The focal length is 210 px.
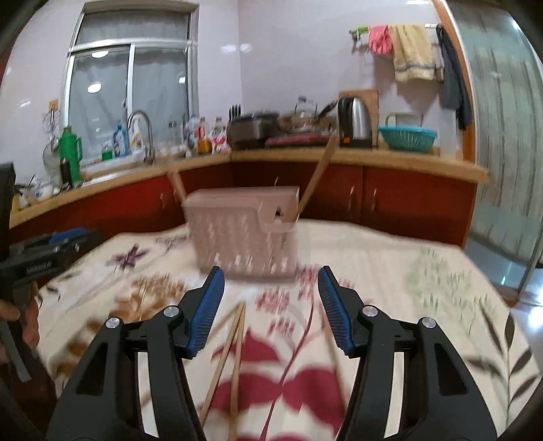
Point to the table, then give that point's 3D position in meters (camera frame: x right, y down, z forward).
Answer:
[424,271], at (0.288, 0.101, 0.310)

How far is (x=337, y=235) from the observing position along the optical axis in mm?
519

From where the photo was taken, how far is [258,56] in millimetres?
1384

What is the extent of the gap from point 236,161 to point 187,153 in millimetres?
504

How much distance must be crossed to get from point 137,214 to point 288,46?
149.6 centimetres

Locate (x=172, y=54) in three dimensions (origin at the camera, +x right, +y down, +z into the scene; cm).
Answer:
(-88.1, -144.5, 126.0)

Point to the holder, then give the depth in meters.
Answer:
(244, 234), 0.309 meters

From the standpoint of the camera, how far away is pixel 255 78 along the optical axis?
1489 millimetres

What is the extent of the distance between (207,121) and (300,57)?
0.819m

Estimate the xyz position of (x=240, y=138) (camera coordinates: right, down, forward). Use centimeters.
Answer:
(-18.6, -46.7, 115.8)

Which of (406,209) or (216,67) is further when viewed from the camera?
(216,67)

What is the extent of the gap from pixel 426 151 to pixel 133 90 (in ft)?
6.426

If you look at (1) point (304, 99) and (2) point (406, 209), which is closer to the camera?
(2) point (406, 209)

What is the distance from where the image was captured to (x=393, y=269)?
1.104 ft

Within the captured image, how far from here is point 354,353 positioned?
0.201ft

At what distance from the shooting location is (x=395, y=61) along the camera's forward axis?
2.317 feet

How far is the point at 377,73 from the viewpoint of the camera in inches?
33.90

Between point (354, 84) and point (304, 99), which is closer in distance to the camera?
point (304, 99)

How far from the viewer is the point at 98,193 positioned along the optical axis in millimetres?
625
